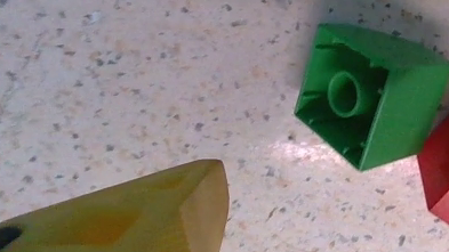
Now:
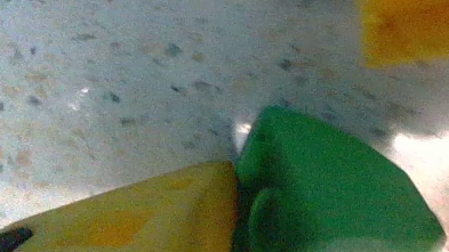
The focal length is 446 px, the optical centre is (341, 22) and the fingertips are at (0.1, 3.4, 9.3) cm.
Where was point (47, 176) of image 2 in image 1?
[188, 62]
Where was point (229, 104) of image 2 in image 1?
[296, 11]
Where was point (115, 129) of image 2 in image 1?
[228, 29]
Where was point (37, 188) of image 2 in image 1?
[182, 70]
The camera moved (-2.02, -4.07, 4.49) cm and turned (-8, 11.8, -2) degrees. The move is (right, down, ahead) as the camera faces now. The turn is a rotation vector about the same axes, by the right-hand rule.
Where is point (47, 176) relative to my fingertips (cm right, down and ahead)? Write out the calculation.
Match in image 1: (188, 62)
Lens distortion: small
Corrected for the turn = (188, 62) rotated by (8, -11.8, 2) degrees = (76, -7)
Parallax in y = -7 - 176 = -183 px
Pixels from centre = -7 - 22 = -29 px
Depth = (focal length × move down - pixels from centre × move ahead) / parallax = (446 × (-4.07) - (-29) × 4.49) / (-183) = (-1815.22 - (-130.21)) / (-183) = -1685.01 / (-183) = 9.2 cm
Right of the camera = (x - centre x) × depth / focal length = (47 - 341) × 9.2 / 446 = -6.1 cm
Down from the camera = (y - centre y) × depth / focal length = (176 - 22) × 9.2 / 446 = 3.2 cm
From the fingertips = (right, down, depth) - fingertips = (-6.1, 3.2, 9.2) - (0.1, 3.4, 9.3) = (-6.2, -0.2, -0.1) cm
Is that point where the fingertips would close? no
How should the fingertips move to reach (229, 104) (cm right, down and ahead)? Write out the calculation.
Match in image 1: (296, 11)
Lens distortion: small
Corrected for the turn = (296, 11) rotated by (8, -11.8, 2) degrees = (200, -57)
Parallax in y = -57 - 104 = -161 px
Pixels from centre = -57 - 22 = -79 px
Depth = (focal length × move down - pixels from centre × move ahead) / parallax = (446 × (-4.07) - (-79) × 4.49) / (-161) = (-1815.22 - (-354.71)) / (-161) = -1460.51 / (-161) = 9.1 cm
Right of the camera = (x - centre x) × depth / focal length = (229 - 341) × 9.1 / 446 = -2.3 cm
Down from the camera = (y - centre y) × depth / focal length = (104 - 22) × 9.1 / 446 = 1.7 cm
From the fingertips = (right, down, depth) - fingertips = (-2.3, 1.7, 9.1) - (0.1, 3.4, 9.3) = (-2.4, -1.7, -0.2) cm
Is that point where the fingertips would close? maybe
